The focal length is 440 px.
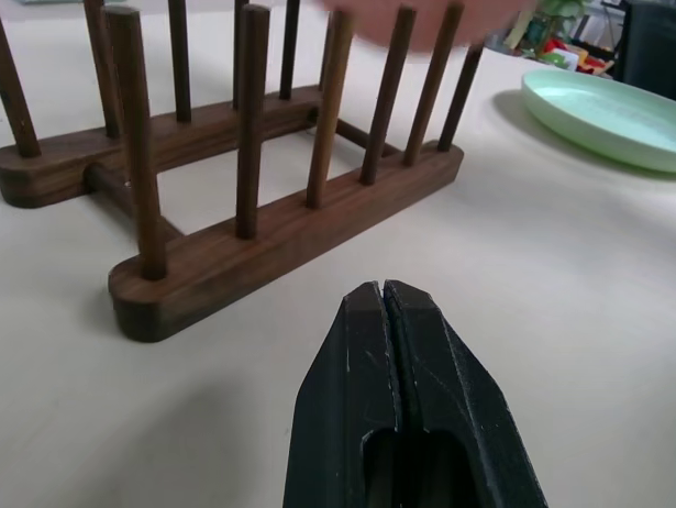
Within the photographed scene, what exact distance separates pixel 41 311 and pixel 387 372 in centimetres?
14.1

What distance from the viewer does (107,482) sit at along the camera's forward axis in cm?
11.3

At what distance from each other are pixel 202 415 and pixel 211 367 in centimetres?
1.8

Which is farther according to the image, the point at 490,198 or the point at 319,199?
the point at 490,198

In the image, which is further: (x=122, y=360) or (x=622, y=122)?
(x=622, y=122)

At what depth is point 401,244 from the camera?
0.223 metres

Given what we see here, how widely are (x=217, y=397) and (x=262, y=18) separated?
4.50 inches

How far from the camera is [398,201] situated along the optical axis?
23.6 centimetres

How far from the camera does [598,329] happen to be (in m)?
0.197

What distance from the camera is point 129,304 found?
13.7 centimetres

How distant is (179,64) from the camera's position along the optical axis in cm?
22.2

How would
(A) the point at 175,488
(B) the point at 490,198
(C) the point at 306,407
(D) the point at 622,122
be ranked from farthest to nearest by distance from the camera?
(D) the point at 622,122, (B) the point at 490,198, (A) the point at 175,488, (C) the point at 306,407

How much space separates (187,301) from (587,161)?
1.125ft

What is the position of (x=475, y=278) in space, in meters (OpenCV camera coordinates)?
(0.067, 0.012, 0.211)

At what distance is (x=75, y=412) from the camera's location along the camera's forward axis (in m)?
0.126

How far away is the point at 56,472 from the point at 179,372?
0.041 m

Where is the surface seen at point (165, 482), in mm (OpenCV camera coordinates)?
(-47, 62, 115)

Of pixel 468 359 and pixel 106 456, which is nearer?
pixel 468 359

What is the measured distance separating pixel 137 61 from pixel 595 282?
0.229 meters

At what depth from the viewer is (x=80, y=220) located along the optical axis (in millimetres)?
195

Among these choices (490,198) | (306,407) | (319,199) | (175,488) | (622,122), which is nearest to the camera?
(306,407)

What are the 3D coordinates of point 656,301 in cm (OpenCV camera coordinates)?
(16.7, 2.5, 22.3)

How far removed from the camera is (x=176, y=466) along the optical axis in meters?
0.119
